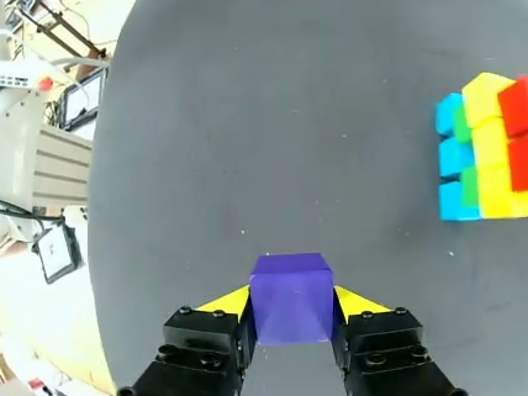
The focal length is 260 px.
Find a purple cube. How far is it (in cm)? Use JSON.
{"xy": [290, 284], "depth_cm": 9.4}
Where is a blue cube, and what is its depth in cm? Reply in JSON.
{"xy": [444, 114], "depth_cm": 19.4}
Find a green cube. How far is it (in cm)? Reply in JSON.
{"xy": [469, 178], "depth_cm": 15.8}
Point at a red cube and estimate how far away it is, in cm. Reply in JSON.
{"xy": [526, 151], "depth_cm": 9.9}
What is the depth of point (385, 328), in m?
0.075
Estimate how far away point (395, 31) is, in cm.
21.1
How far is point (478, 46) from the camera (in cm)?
21.2
